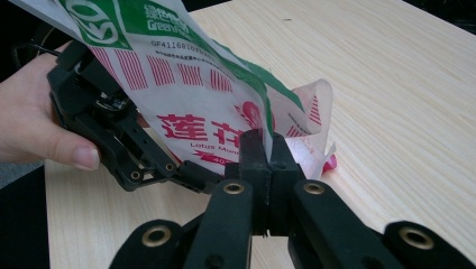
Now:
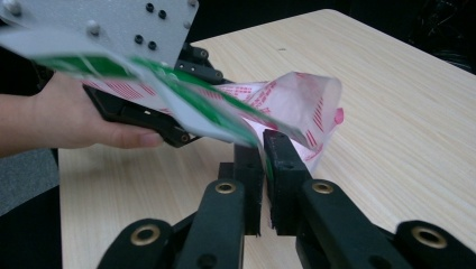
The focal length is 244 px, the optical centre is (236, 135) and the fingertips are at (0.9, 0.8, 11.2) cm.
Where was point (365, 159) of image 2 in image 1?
[378, 145]
